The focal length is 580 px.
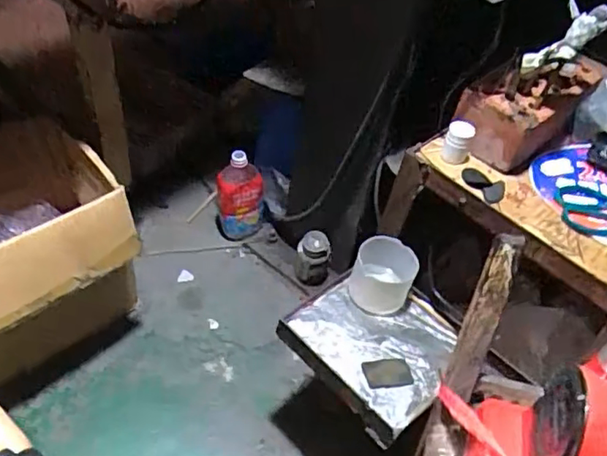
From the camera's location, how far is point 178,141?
134.2 cm

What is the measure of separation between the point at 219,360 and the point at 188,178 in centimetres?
46.4

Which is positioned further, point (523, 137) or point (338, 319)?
point (338, 319)

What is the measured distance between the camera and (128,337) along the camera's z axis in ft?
3.50

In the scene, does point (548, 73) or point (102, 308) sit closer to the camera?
point (548, 73)

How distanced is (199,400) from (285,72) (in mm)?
597

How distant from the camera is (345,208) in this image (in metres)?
1.04

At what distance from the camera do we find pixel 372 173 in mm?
956

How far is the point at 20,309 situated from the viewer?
2.630ft

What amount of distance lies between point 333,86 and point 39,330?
65.8 centimetres

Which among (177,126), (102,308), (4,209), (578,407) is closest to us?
(578,407)

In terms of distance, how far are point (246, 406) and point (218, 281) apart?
0.26m

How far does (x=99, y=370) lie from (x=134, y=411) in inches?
3.82

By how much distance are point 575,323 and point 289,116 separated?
1.976 ft

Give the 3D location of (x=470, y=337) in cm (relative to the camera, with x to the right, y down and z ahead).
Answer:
(19.5, 12.8, 68.2)

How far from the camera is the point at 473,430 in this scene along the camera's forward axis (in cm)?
68.2

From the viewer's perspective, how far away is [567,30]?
710mm

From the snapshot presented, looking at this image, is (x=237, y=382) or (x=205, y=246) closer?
(x=237, y=382)

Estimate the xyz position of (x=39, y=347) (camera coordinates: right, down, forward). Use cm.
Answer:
(-46.0, 20.8, 101.2)

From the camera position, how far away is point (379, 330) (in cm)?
84.4

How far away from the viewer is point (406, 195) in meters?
0.83

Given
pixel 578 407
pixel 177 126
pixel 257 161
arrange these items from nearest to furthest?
pixel 578 407
pixel 257 161
pixel 177 126

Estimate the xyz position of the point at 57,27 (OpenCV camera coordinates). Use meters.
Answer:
(-0.728, -0.593, 1.722)
